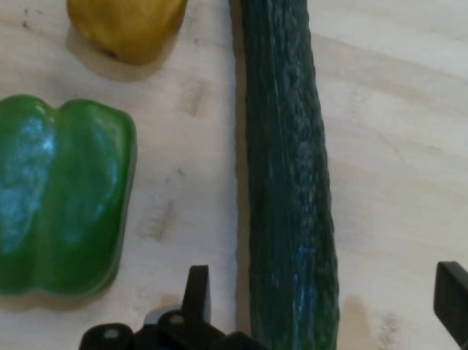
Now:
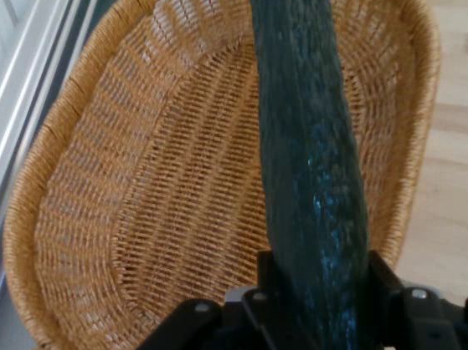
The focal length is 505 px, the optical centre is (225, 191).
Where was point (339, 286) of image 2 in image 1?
moved
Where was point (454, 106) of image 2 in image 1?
out of view
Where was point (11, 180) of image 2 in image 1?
out of view
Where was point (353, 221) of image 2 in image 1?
moved
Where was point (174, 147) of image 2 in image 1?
out of view
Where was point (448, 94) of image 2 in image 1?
out of view
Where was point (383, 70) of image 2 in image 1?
out of view
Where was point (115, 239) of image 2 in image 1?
out of view
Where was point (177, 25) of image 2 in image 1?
out of view
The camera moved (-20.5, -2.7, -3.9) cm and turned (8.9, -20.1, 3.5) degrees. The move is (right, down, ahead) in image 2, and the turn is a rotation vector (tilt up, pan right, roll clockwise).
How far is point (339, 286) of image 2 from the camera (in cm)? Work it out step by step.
Same point in image 1: it moved, so can't triangulate
Depth by eye ≈ 14.7 cm
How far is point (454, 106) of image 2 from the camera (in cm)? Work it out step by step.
Same point in image 1: out of view, so can't triangulate
Depth by eye ≈ 38.6 cm
